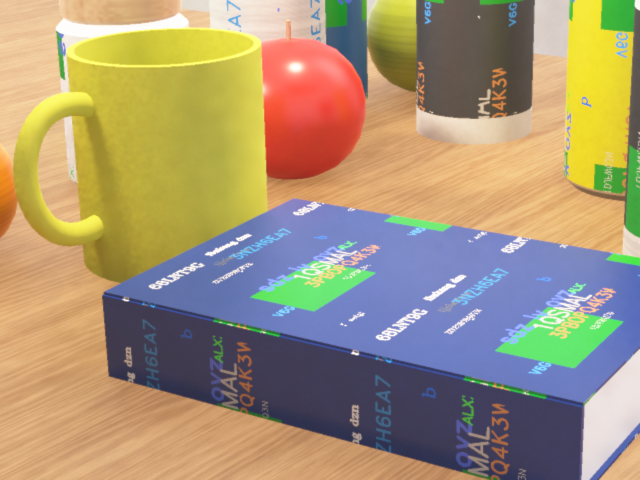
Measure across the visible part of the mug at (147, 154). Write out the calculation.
Actual span ≈ 10.8 cm
Edge pixels: (13, 160), (264, 150)
Span in the image = √((264 − 13)² + (160 − 150)²) = 251 px
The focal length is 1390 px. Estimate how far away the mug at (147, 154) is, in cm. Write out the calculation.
Distance from the camera = focal length × actual span ÷ span in the image = 1390 × 10.8 ÷ 251 = 59.8 cm
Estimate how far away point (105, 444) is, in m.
0.46
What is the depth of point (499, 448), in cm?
42.4
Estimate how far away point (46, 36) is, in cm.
112.6
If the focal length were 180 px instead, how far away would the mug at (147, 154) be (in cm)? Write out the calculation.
Distance from the camera = focal length × actual span ÷ span in the image = 180 × 10.8 ÷ 251 = 7.7 cm
